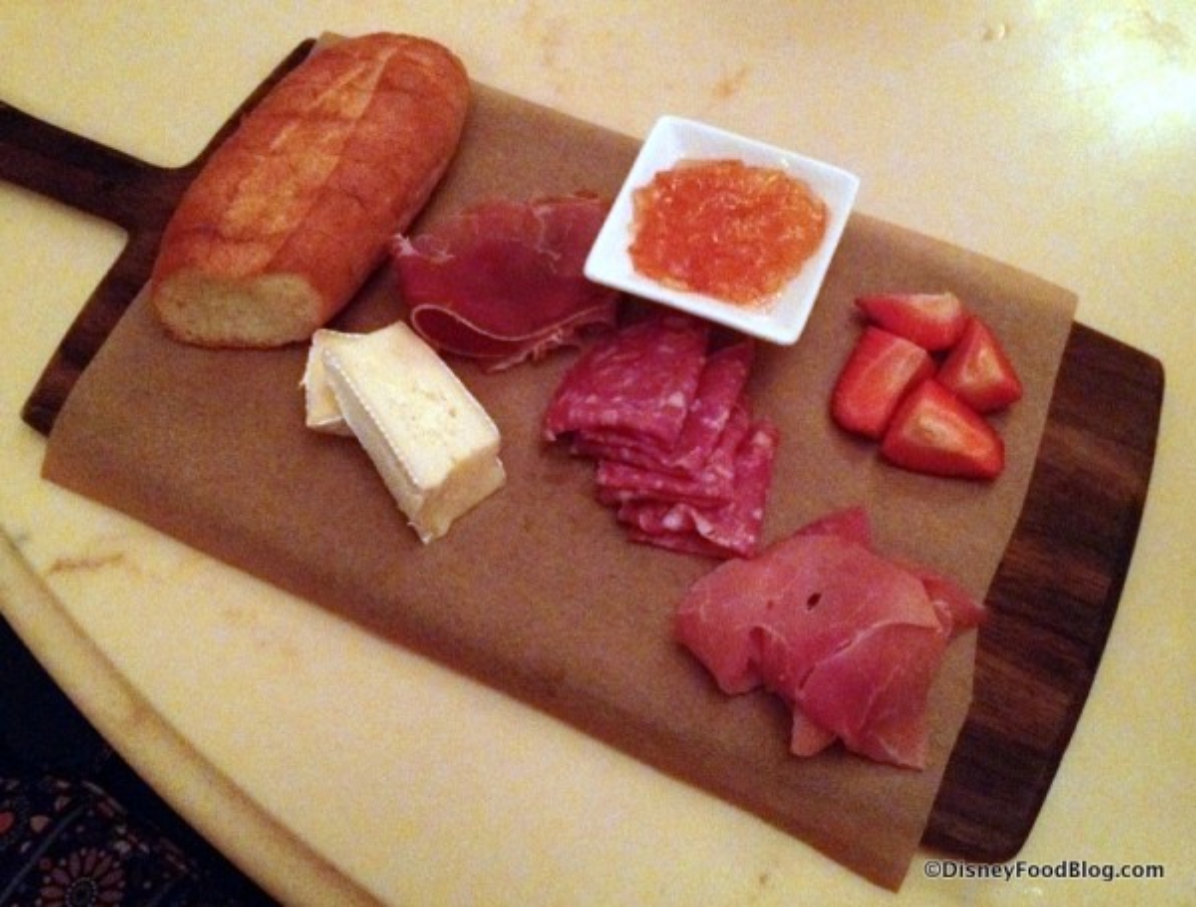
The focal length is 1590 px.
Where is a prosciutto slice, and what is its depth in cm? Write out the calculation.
Position in the image: (830, 636)
Edges: (690, 589), (933, 676)
Span in the image = √((933 − 690)² + (676 − 589)²) = 258 px
Actual span ≈ 8.9 cm
Distance = focal length × actual span / span in the image = 1590 × 8.9 / 258 = 54.8 cm
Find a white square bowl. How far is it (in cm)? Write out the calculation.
Position in the image: (702, 305)
Edges: (610, 208), (834, 250)
Span in the image = √((834 − 610)² + (250 − 208)²) = 228 px
Actual span ≈ 8.8 cm
Distance = focal length × actual span / span in the image = 1590 × 8.8 / 228 = 61.4 cm
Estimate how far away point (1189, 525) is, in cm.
61.6
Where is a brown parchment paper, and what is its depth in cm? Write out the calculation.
Position in the image: (547, 517)
Edges: (60, 421), (985, 573)
Span in the image = √((985 − 60)² + (573 − 421)²) = 937 px
Actual span ≈ 34.6 cm
Distance = focal length × actual span / span in the image = 1590 × 34.6 / 937 = 58.7 cm
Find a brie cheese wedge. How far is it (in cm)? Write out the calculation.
Position in the image: (411, 423)
Edges: (335, 331), (475, 505)
Span in the image = √((475 − 335)² + (505 − 331)²) = 223 px
Actual span ≈ 8.1 cm
Distance = focal length × actual span / span in the image = 1590 × 8.1 / 223 = 57.8 cm
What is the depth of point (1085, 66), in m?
0.744
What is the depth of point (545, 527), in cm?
58.4
